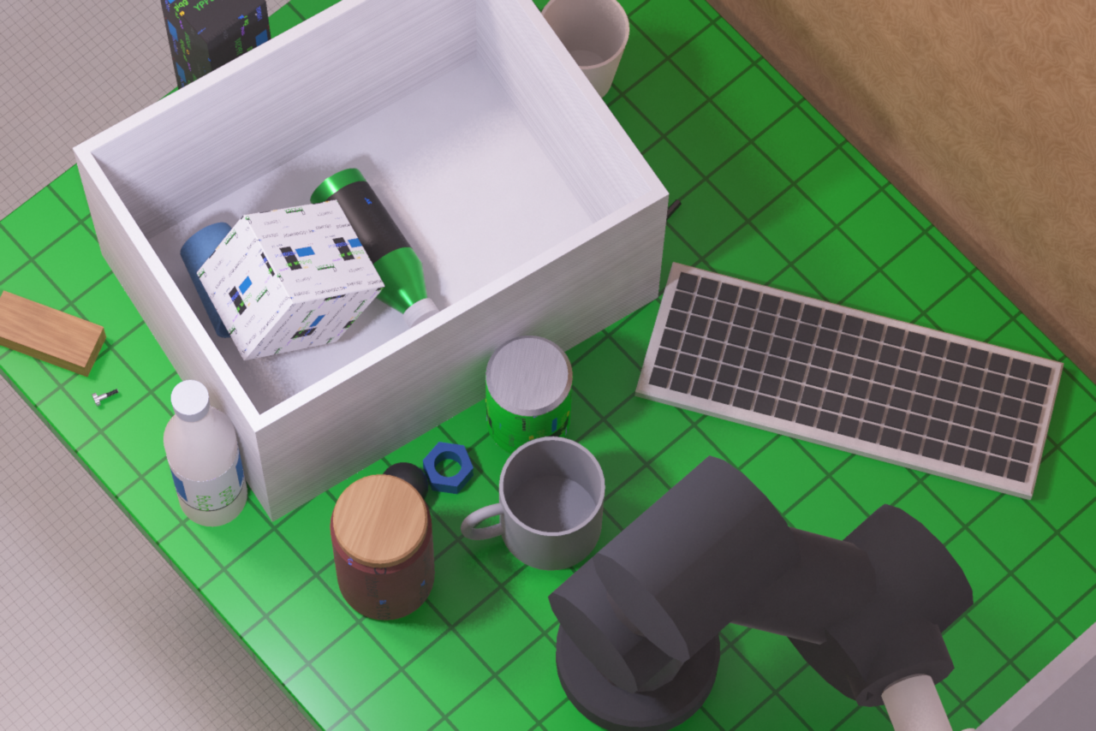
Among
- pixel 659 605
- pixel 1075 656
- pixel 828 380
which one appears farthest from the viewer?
pixel 828 380

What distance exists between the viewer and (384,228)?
2.952 metres

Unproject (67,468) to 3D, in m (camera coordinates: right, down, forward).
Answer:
(-0.533, 0.114, 3.700)

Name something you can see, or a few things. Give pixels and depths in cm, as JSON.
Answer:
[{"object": "keyboard", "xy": [850, 380], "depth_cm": 294.6}, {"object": "mug", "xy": [546, 504], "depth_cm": 290.9}]

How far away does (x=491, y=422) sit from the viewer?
2895mm

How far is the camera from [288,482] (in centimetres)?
284.4

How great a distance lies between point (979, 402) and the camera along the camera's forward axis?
2936 mm

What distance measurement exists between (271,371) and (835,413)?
1.638 feet

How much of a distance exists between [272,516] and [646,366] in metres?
0.354

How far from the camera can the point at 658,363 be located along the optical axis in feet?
9.666

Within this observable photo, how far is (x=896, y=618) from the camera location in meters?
2.558

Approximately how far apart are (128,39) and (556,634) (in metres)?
1.298

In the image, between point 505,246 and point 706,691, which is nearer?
point 706,691

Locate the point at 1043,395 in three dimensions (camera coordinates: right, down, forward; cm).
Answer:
(43.6, 2.7, 293.9)

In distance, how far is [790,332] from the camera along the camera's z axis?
2.959 m

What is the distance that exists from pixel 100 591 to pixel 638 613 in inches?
49.83

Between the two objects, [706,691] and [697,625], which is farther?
[706,691]

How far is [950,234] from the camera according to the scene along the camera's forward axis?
307.1cm
